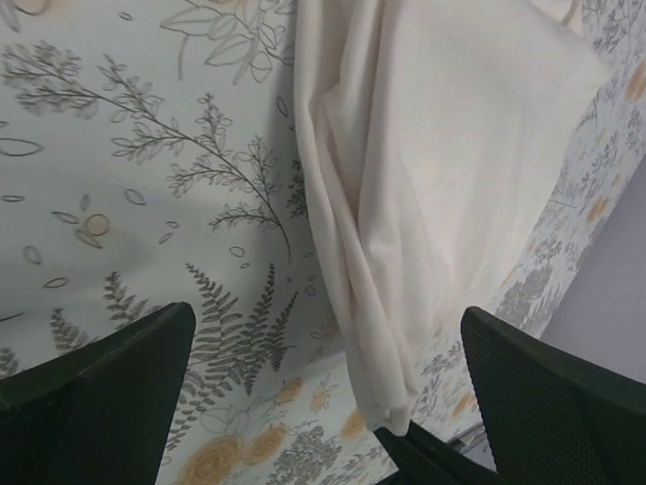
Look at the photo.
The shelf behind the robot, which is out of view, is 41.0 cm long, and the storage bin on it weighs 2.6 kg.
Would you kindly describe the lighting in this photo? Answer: The lighting is rather dim and soft, with gentle shadows.
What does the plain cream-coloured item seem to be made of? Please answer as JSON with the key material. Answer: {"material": "fabric"}
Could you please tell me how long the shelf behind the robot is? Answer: 41.0 cm
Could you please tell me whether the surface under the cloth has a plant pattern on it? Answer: Yes, it does.
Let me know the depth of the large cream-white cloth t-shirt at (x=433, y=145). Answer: 21.3 cm
